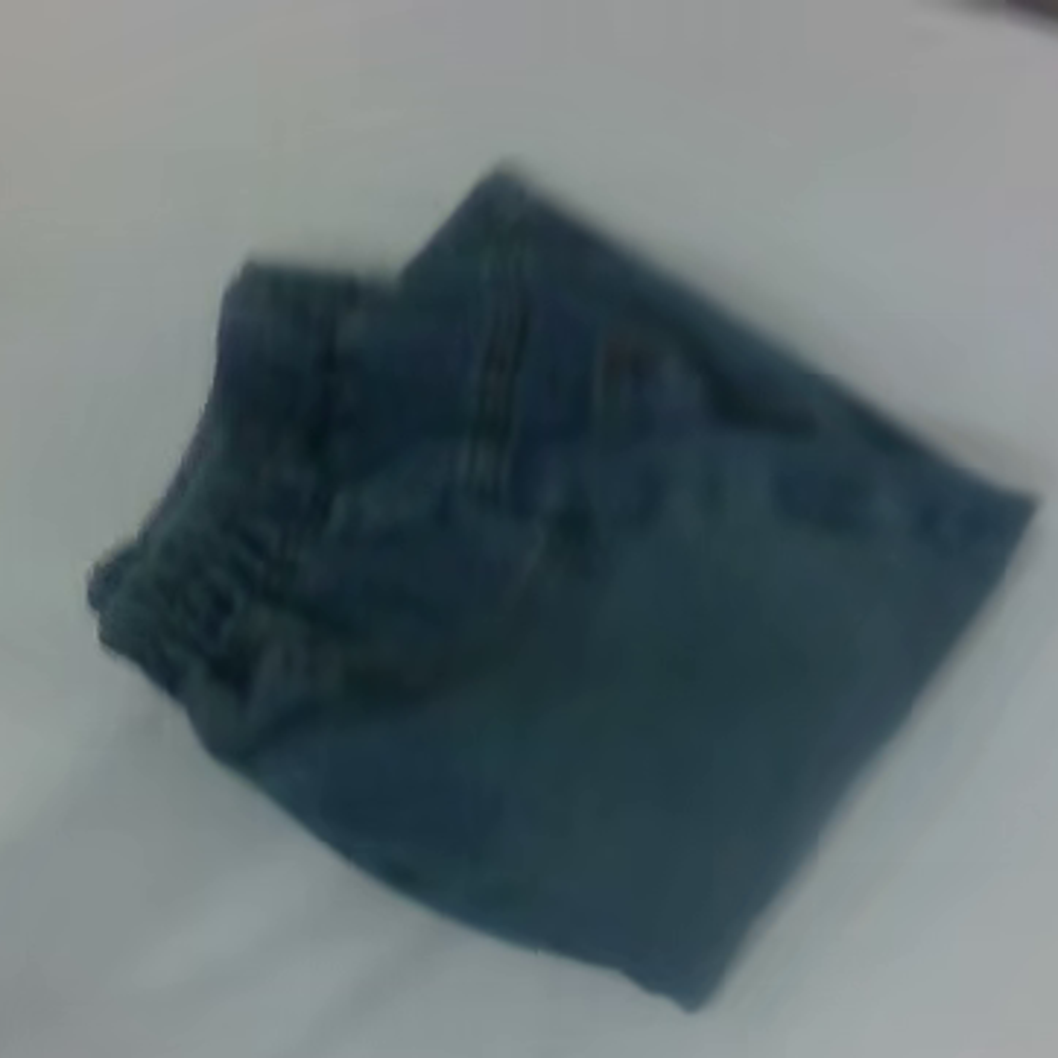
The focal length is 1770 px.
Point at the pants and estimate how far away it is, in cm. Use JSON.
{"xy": [591, 688], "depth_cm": 52.9}
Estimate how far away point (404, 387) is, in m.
0.59
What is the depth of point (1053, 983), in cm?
49.9
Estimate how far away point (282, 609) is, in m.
0.58
